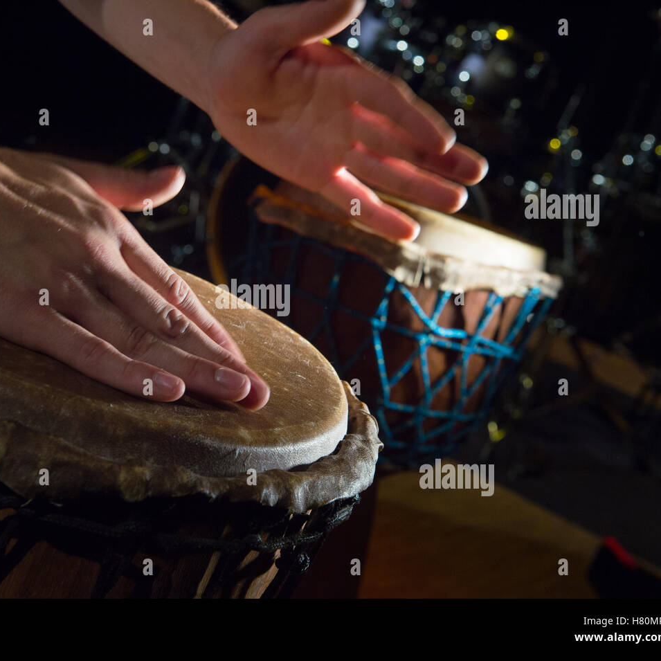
<question>how far away is the djembe drum at (390, 301) from the camera in this shot
A. 153.3 cm B. 91.9 cm C. 55.1 cm</question>
<answer>B</answer>
<question>how far away is the spot at pixel (169, 32) from the camera in this shot
A. 76.6 cm B. 131.0 cm</question>
<answer>A</answer>
<question>how far away is the spot at pixel (104, 301) from the camera in this shot
A. 96.8 cm B. 277.4 cm C. 57.1 cm D. 163.8 cm</question>
<answer>C</answer>
